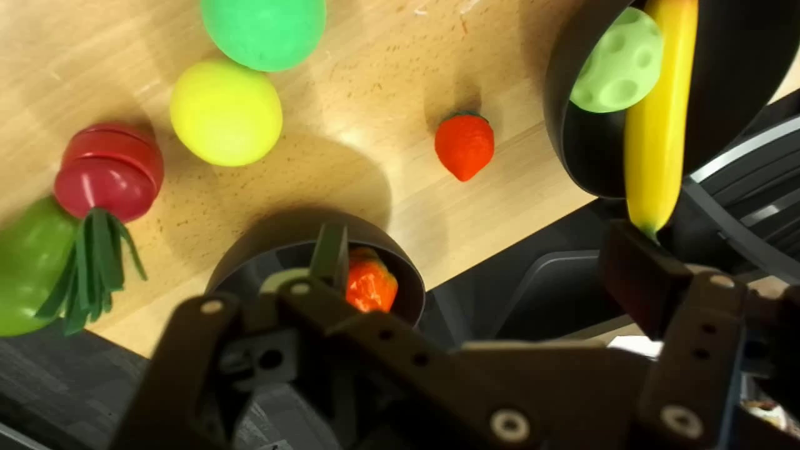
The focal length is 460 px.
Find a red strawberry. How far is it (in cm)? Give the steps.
Location: (464, 147)
Edge pixels: (442, 165), (487, 120)
Apparent span = sqrt((487 - 442)**2 + (165 - 120)**2) = 64 px
Actual span ~ 4.4 cm
Depth = focal length * actual span / apparent span = 460 * 4.4 / 64 = 31.6 cm
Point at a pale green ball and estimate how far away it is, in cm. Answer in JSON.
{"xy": [622, 65], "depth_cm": 27.2}
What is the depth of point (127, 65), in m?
0.26
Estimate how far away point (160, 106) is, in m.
0.28
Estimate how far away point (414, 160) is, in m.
0.35
